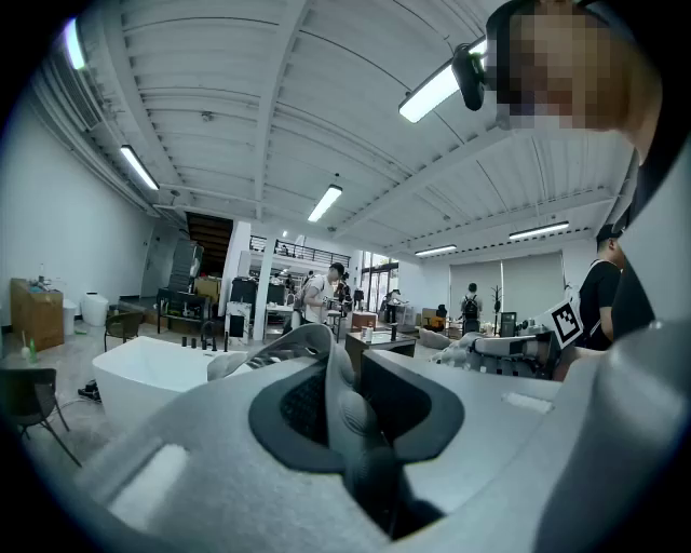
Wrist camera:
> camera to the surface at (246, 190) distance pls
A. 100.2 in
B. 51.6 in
A
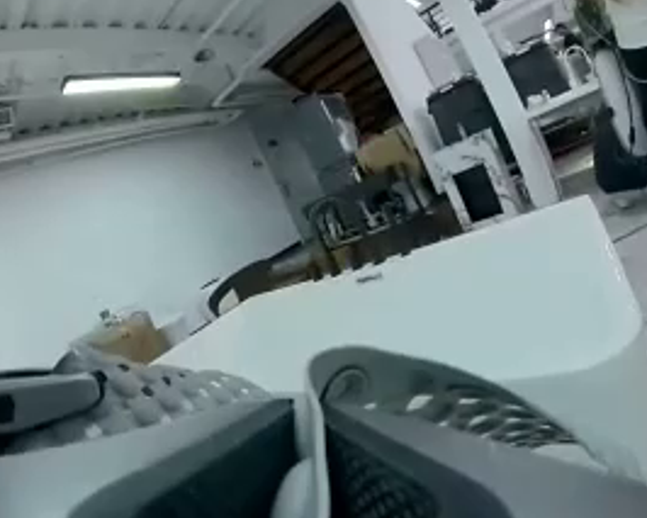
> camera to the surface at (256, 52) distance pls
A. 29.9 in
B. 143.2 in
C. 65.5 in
B
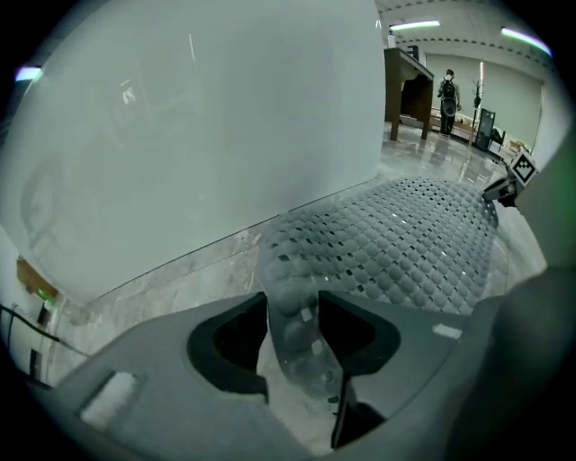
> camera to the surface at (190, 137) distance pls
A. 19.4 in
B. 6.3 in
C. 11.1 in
B
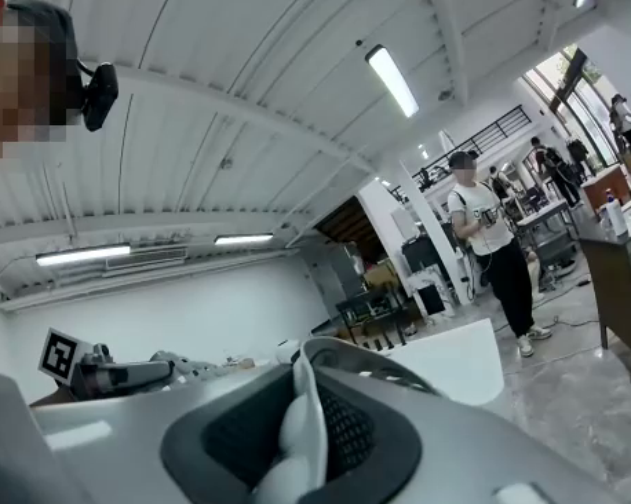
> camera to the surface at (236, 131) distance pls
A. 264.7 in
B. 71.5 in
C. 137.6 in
B
